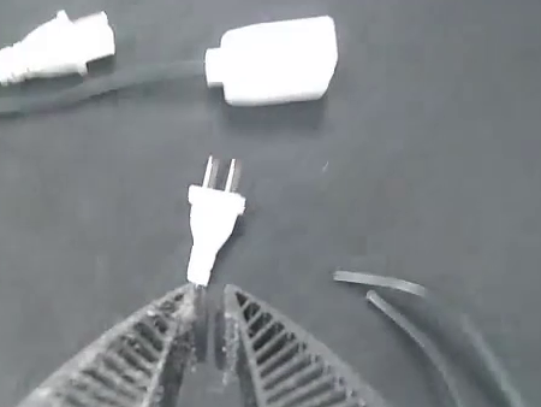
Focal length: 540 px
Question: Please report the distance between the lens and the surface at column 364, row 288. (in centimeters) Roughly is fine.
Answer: 25 cm

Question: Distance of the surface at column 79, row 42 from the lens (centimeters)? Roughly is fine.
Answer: 24 cm

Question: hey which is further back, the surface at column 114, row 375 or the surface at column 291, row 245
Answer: the surface at column 291, row 245

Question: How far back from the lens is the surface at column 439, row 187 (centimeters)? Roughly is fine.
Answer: 26 cm

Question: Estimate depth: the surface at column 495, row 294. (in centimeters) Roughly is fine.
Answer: 25 cm

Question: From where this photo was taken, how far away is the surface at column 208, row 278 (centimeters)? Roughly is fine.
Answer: 24 cm

